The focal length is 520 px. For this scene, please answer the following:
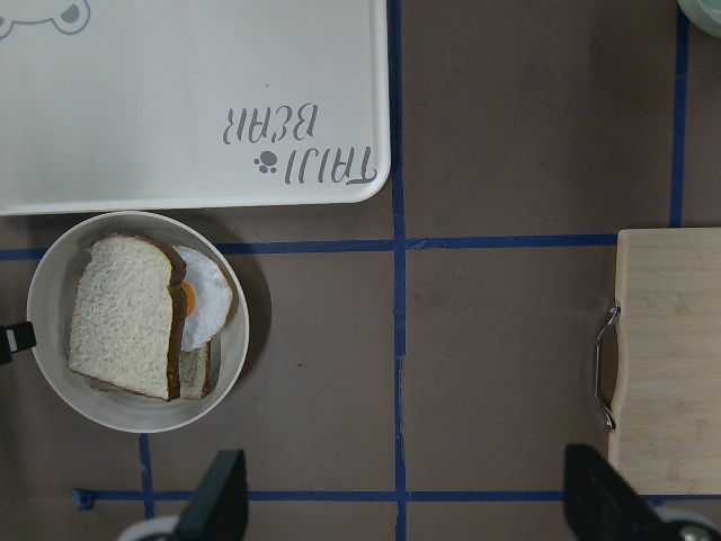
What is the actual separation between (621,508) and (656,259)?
0.38m

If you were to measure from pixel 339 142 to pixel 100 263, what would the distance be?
0.744 feet

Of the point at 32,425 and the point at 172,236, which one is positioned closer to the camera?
the point at 172,236

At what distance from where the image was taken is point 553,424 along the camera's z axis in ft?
1.56

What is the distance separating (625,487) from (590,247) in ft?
1.21

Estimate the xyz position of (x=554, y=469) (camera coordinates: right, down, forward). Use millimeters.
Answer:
(177, 183, 483)

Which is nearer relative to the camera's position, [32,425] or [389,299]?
[389,299]

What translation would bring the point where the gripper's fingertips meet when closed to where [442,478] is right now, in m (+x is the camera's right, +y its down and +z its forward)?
(0.062, 0.136, 0.329)

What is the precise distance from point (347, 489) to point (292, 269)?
0.21 metres

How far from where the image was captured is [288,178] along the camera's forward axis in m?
0.46

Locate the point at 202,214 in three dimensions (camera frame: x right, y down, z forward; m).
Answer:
(-0.143, -0.050, 0.468)

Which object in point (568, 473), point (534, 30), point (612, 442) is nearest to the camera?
point (568, 473)

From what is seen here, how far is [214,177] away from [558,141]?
0.30m

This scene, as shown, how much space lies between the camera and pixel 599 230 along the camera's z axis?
0.45 metres

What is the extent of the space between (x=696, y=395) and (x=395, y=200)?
310mm

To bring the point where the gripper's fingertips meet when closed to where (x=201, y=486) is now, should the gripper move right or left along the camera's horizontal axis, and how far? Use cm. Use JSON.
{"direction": "left", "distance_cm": 5.0}

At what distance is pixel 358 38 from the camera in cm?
44.1

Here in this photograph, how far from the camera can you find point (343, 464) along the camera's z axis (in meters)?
0.49

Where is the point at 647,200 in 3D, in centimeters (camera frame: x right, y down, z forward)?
(24.3, -6.0, 44.7)

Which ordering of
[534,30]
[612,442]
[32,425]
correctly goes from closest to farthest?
[534,30], [612,442], [32,425]

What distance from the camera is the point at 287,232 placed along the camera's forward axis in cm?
46.6

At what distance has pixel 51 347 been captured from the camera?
47.4 centimetres

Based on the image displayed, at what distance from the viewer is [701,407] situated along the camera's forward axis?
0.45 m

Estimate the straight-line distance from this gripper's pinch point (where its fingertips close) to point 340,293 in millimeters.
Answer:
314

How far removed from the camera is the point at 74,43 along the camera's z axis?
1.481 feet

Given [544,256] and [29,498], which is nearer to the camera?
[544,256]

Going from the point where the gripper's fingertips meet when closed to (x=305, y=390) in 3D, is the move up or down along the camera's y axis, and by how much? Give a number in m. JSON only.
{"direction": "down", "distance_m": 0.053}
